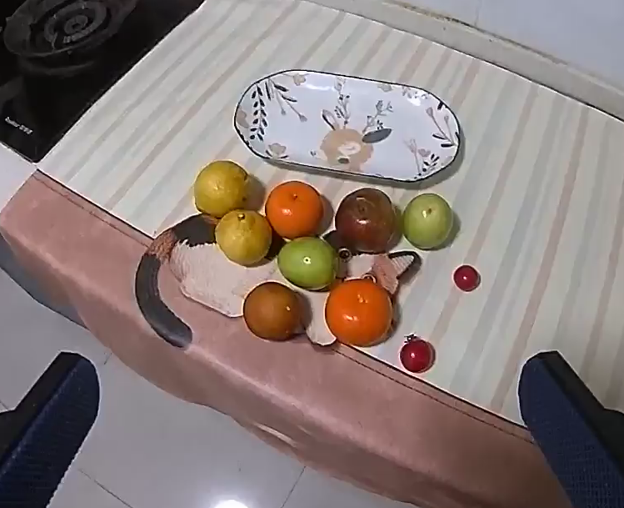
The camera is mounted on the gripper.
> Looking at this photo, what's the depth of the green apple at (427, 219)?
51.8 cm
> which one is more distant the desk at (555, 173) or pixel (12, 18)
Pixel (12, 18)
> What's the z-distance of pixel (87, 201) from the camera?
59.4 cm
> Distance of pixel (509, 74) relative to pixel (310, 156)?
34.2 cm
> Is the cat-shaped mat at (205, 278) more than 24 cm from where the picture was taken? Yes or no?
Yes
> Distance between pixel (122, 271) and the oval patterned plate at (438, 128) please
42.2 cm
